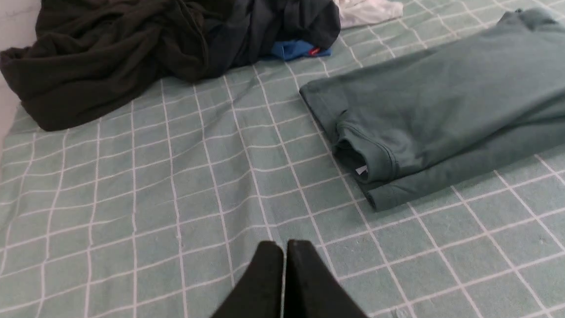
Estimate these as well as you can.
[request] Which is the more distant of the spot at pixel column 215, row 87 and the spot at pixel column 416, row 196?
[reply] The spot at pixel column 215, row 87
[request] If I'm looking through this camera, how far away is the spot at pixel column 334, row 70?
[reply] 62.8cm
[request] The spot at pixel column 326, row 116 is how far from the camera?
[reply] 54.8cm
[request] How far apart are the spot at pixel column 156, row 154 and the spot at pixel column 334, row 70 in real space, point to point?
[reply] 27.1cm
[request] distance camera the spot at pixel column 420, row 45
[reply] 63.6cm
[request] Camera-to-spot at pixel column 156, row 154 range?
[reply] 56.5cm
